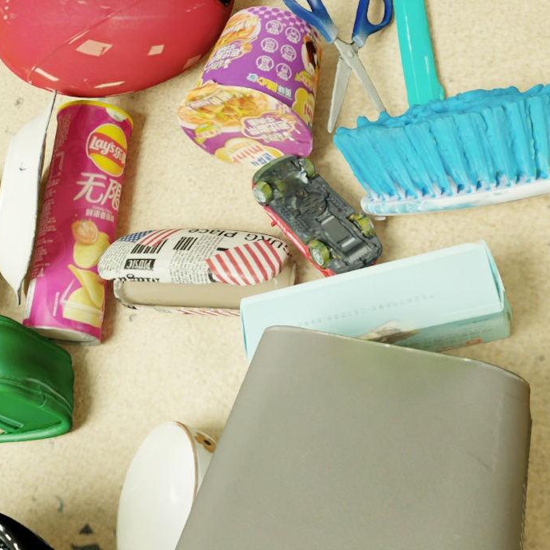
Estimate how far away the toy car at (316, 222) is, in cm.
56.7
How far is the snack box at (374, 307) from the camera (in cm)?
51.2
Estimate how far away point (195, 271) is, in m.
0.550
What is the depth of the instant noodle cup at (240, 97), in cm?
60.0
